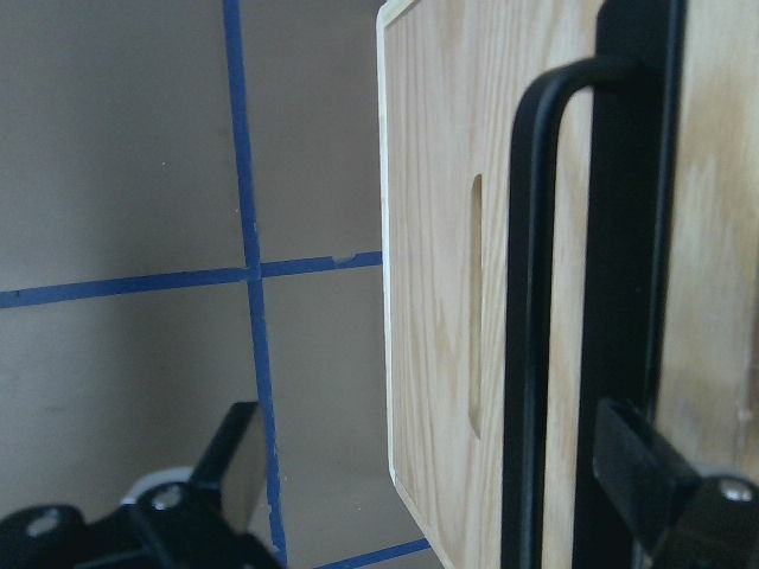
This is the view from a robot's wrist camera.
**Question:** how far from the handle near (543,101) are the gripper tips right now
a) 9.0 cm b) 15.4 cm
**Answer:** a)

